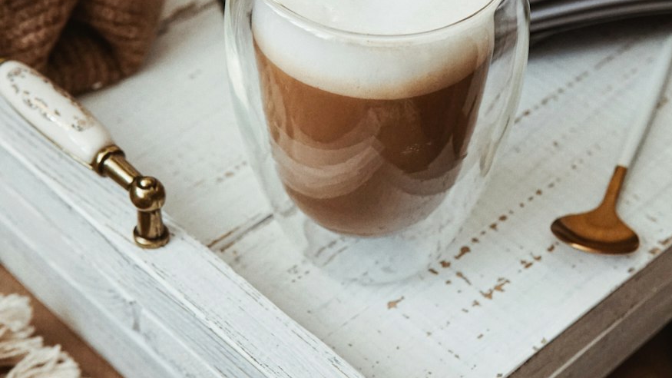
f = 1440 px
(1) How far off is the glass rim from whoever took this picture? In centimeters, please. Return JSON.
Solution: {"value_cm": 36.4}
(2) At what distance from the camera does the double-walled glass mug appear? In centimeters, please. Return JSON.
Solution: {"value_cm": 37.2}
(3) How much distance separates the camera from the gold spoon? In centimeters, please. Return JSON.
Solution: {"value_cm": 44.7}
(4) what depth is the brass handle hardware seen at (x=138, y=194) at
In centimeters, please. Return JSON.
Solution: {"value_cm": 40.0}
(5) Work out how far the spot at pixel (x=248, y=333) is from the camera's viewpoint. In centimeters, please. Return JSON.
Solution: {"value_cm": 39.6}
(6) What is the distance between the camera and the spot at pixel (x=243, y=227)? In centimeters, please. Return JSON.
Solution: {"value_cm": 44.7}
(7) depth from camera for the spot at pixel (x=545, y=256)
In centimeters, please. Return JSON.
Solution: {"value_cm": 44.1}
